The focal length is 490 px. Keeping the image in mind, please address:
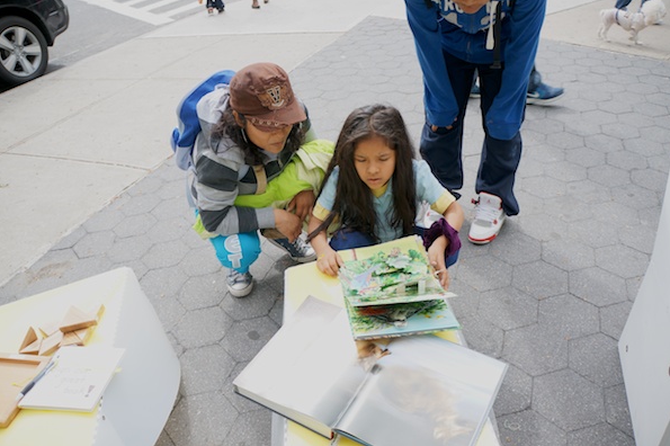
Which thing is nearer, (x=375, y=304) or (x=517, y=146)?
(x=375, y=304)

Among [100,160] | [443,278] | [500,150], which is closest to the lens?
[443,278]

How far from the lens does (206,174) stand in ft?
5.84

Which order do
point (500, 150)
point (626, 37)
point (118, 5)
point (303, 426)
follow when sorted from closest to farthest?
1. point (303, 426)
2. point (500, 150)
3. point (626, 37)
4. point (118, 5)

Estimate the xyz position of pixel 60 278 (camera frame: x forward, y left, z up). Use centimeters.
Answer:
(248, 138, -28)

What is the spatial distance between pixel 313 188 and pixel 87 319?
0.96 meters

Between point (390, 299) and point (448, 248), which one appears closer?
point (390, 299)

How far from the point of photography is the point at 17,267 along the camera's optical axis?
102 inches

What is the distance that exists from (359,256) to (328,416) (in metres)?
0.56

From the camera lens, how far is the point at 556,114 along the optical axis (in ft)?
11.3

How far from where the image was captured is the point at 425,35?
192 cm

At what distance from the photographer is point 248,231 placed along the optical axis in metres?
1.97

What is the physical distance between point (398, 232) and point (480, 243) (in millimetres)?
679

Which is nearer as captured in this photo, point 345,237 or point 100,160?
point 345,237

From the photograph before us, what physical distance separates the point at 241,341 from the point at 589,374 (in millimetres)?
1318

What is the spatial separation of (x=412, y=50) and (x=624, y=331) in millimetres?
3725

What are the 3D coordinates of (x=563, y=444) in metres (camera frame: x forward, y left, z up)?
(1.55, -0.72, -0.70)

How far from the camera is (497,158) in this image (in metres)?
2.25

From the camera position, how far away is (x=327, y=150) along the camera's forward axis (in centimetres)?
199

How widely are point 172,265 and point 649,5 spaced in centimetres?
441

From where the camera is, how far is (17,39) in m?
4.90

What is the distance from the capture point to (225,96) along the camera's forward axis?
1.75 metres

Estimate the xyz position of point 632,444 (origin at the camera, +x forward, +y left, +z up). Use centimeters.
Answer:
(153, -92, -69)
